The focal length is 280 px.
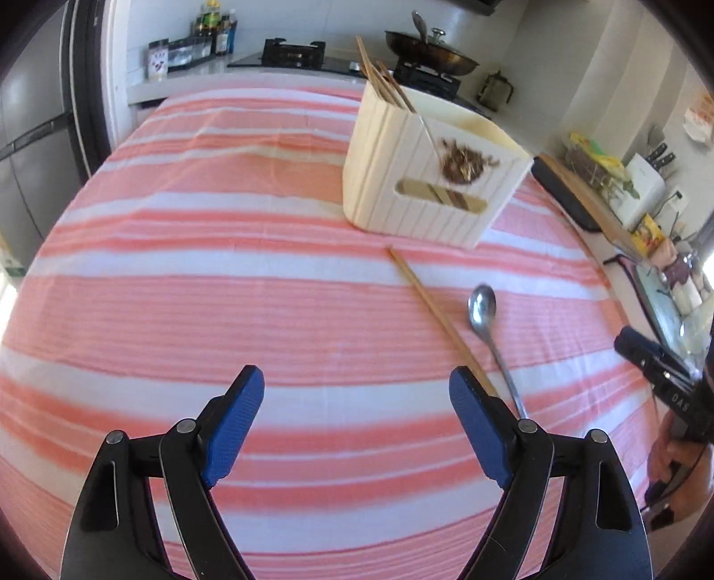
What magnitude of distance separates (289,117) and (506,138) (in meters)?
0.349

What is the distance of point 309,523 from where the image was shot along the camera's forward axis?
0.369ft

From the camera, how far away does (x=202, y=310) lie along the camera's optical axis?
0.174m

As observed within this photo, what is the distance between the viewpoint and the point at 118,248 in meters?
0.180

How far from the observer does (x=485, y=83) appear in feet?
2.822

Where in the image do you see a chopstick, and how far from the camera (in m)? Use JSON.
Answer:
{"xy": [440, 318], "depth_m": 0.219}

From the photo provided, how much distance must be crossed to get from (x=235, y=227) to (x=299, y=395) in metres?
0.156

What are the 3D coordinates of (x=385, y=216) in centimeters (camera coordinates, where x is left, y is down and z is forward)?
(-2.7, -6.8, 24.9)

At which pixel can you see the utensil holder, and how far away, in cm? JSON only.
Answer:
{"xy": [425, 178], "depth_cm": 21.6}

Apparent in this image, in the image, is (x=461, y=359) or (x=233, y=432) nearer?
(x=233, y=432)

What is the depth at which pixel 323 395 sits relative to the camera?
0.163m

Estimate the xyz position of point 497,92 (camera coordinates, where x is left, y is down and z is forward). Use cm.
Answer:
(-59.4, -83.9, 83.4)

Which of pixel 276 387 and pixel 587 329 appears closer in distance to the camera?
pixel 276 387

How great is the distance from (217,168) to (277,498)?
0.324m

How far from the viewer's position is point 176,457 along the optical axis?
0.052 meters

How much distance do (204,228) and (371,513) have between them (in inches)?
10.03

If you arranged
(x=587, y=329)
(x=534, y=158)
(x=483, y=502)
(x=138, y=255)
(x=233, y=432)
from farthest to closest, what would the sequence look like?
(x=534, y=158)
(x=587, y=329)
(x=138, y=255)
(x=483, y=502)
(x=233, y=432)

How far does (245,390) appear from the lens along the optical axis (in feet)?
0.297

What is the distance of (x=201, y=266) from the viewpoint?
0.194m
